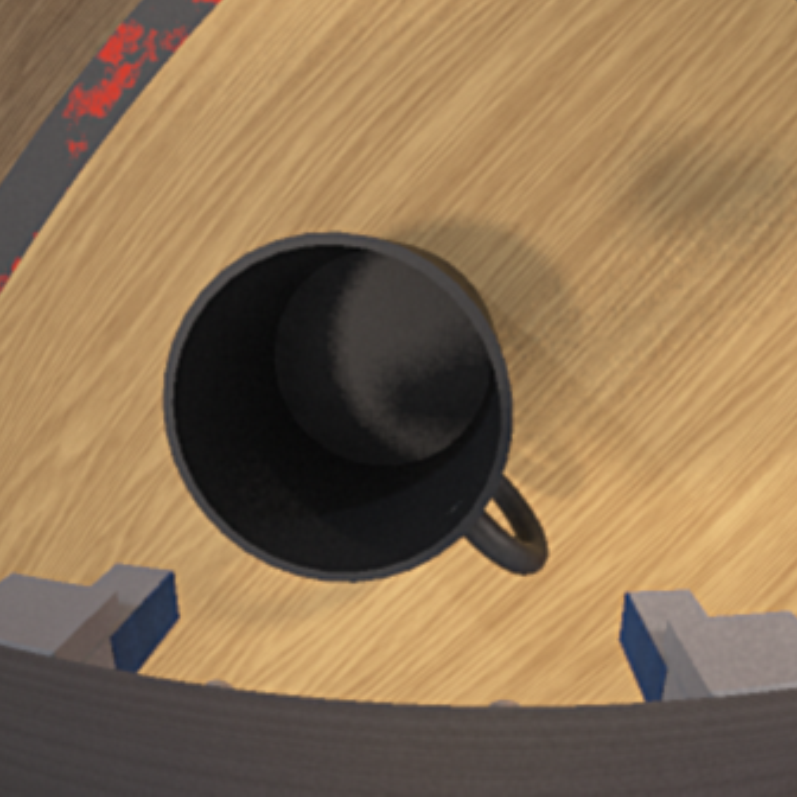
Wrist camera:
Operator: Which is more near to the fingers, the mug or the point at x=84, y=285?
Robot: mug
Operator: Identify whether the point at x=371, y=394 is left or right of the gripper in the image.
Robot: left
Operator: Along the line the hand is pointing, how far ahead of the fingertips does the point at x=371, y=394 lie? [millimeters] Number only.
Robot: 146
